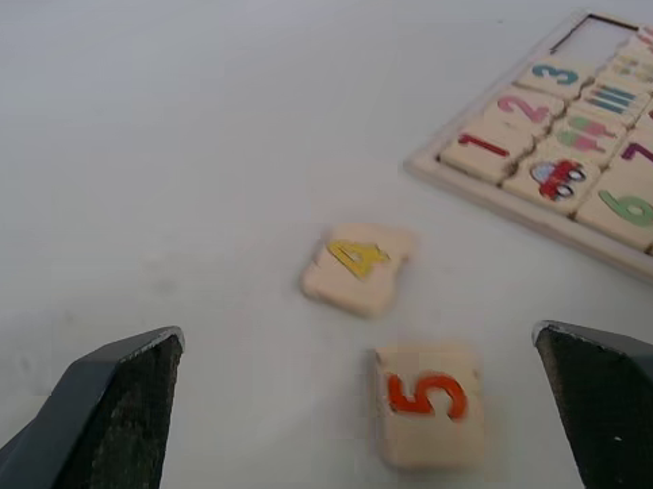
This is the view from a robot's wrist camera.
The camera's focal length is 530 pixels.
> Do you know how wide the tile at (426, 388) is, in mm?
27 mm
